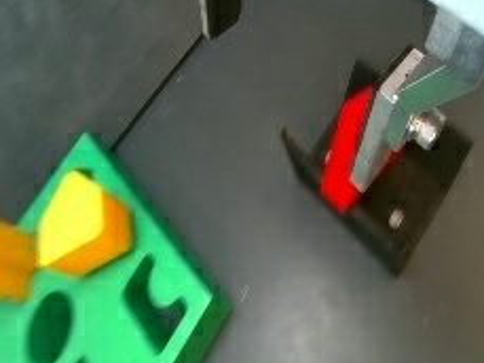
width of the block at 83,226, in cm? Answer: 7.3 cm
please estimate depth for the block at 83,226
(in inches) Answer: 11.0 in
